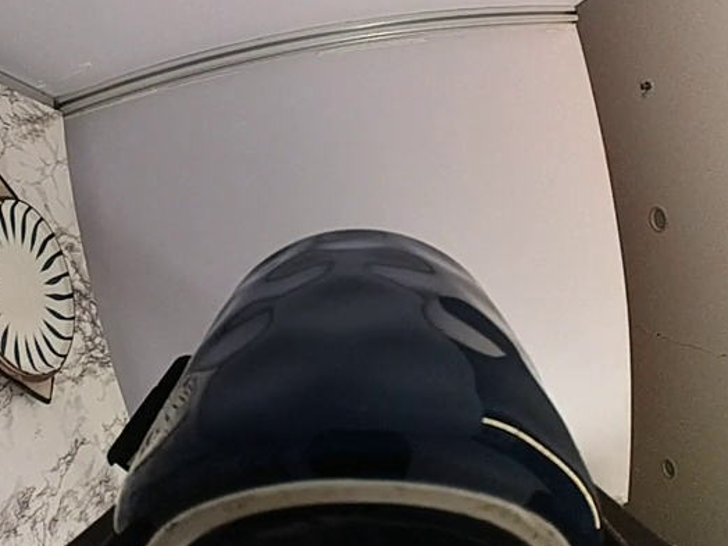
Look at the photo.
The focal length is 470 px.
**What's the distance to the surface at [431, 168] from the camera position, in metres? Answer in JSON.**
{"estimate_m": 0.754}

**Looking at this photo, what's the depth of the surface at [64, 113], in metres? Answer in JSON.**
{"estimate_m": 0.657}

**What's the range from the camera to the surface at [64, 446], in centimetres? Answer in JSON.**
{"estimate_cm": 47.9}

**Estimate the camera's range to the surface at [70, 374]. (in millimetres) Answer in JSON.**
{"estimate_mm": 544}

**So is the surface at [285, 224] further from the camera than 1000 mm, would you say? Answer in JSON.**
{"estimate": false}

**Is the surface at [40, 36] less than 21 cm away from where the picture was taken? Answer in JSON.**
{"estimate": false}

